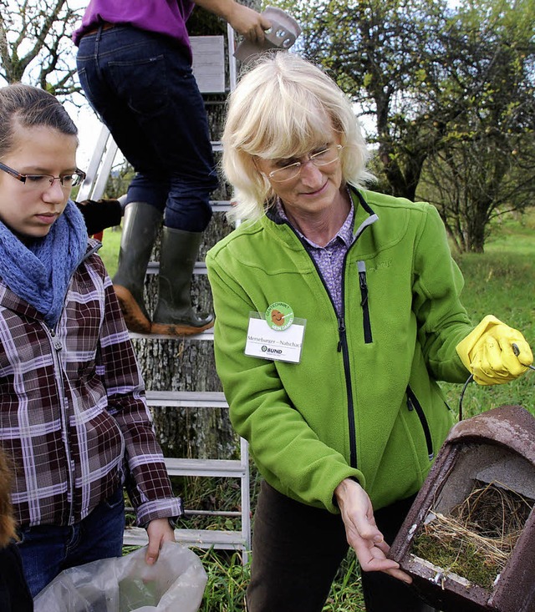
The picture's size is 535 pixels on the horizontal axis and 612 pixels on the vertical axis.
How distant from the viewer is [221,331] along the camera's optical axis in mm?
1635

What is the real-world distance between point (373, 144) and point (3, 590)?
7.74 meters

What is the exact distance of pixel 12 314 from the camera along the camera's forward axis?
140 cm

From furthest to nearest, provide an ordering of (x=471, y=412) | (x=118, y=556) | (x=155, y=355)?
(x=471, y=412)
(x=155, y=355)
(x=118, y=556)

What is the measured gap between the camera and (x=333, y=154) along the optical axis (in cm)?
157

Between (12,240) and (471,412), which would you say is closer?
(12,240)

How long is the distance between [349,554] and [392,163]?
258 inches

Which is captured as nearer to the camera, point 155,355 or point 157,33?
point 157,33

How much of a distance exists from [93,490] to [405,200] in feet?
3.40

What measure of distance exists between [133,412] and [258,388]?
342 mm

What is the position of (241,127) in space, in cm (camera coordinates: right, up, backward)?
(-6, 44, -159)

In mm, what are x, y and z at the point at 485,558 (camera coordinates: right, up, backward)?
(424, -493, -1271)

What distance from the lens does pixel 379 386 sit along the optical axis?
1515 millimetres

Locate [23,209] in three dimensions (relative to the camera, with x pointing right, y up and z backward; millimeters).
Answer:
(-535, 211, -1435)

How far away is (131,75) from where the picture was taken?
7.20 ft

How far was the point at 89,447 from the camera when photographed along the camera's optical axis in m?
1.49

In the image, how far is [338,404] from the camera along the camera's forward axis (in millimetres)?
1531

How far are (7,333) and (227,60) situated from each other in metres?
2.03

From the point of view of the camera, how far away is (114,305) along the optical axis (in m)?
1.65

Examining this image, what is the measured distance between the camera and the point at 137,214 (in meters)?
2.53

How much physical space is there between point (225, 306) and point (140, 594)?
2.41ft

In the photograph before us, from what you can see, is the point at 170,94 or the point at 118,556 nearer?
the point at 118,556

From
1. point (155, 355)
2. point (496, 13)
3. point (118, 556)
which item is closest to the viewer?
point (118, 556)
